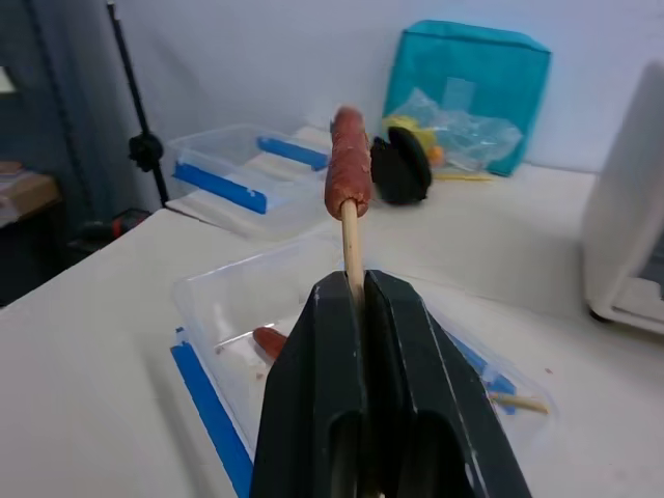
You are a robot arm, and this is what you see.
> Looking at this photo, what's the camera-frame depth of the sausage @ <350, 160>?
approximately 5 inches
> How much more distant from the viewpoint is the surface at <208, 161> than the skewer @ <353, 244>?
approximately 18 inches
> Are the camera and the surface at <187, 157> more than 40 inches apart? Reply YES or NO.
NO
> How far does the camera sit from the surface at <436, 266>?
approximately 16 inches
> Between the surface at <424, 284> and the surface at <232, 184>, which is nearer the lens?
the surface at <424, 284>
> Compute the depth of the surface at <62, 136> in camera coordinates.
approximately 37 inches
